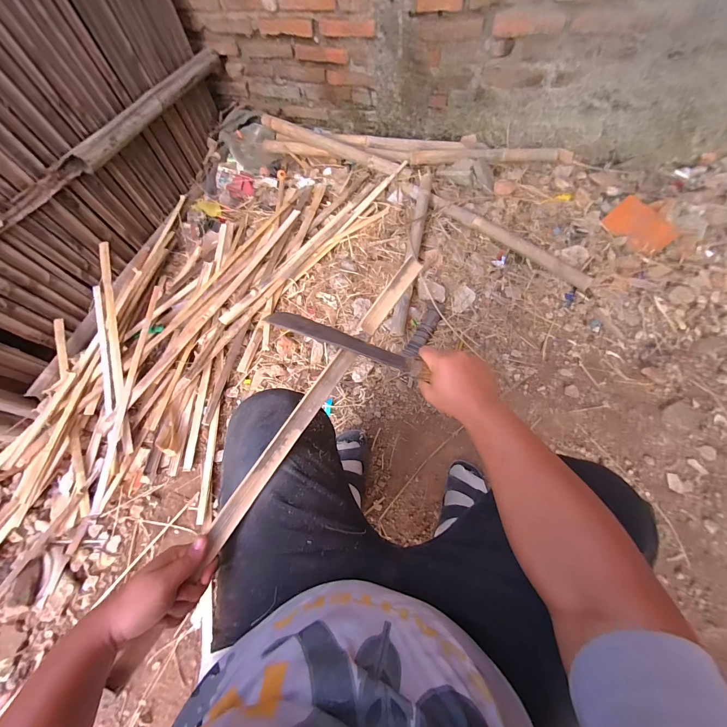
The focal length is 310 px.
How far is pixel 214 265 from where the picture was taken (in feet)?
3.549

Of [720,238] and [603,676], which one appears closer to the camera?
[603,676]

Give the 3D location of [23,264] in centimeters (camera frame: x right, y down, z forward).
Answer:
(-91.9, -26.7, 83.3)

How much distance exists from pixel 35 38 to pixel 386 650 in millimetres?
1456

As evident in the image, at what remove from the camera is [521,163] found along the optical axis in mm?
1221

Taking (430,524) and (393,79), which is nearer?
(430,524)

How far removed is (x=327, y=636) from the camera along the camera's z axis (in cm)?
28.6

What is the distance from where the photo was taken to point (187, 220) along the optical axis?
120.7 centimetres

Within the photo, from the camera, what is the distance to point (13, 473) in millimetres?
811

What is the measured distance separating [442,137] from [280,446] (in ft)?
4.737

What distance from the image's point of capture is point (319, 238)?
110.1 centimetres

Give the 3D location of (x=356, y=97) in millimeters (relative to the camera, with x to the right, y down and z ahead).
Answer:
(-29, -1064, 1234)

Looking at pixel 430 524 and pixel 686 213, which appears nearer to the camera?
pixel 430 524

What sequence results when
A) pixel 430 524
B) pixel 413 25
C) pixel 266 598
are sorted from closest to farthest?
pixel 266 598
pixel 430 524
pixel 413 25

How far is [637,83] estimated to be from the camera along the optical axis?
3.450 feet

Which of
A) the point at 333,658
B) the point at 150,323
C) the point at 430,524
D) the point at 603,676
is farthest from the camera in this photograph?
the point at 150,323

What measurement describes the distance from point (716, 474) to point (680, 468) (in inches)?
3.13

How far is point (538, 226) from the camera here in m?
1.048

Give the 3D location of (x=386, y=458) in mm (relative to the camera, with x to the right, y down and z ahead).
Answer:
(61, 253, 827)

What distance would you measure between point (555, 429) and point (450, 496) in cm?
35.0

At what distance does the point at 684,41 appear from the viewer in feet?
3.131

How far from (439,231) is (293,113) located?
0.888 meters

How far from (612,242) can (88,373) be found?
65.17 inches
